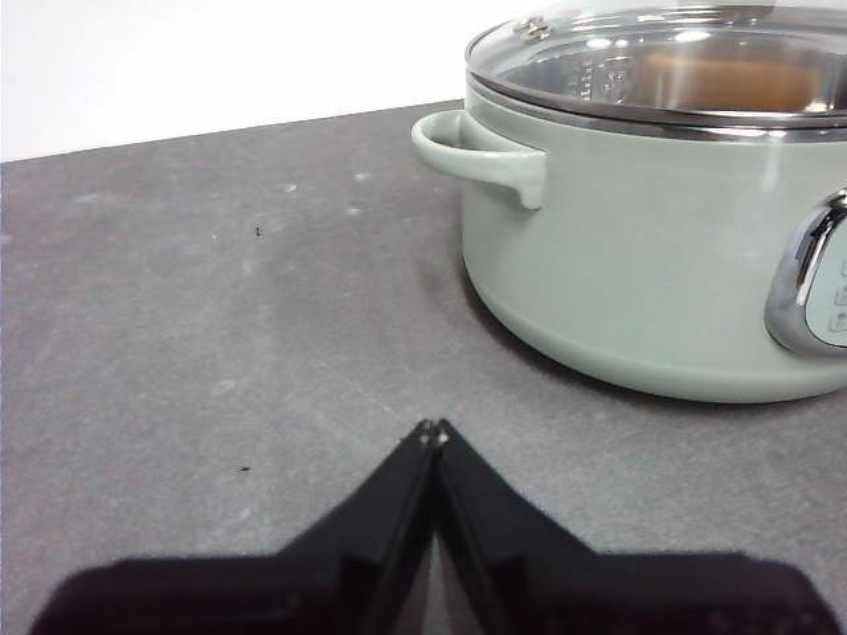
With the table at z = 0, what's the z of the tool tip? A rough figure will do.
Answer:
Approximately 11 cm.
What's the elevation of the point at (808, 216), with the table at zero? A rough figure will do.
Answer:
Approximately 11 cm.
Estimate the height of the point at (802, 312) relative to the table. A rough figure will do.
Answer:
Approximately 7 cm.
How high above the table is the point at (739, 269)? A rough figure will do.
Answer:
Approximately 9 cm.
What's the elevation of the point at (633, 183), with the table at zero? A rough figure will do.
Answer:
Approximately 12 cm.
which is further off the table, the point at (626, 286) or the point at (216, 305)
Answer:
The point at (626, 286).
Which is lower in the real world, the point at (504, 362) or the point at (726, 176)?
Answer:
The point at (504, 362).
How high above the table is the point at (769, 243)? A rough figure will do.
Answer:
Approximately 10 cm.
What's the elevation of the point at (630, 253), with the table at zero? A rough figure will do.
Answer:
Approximately 9 cm.
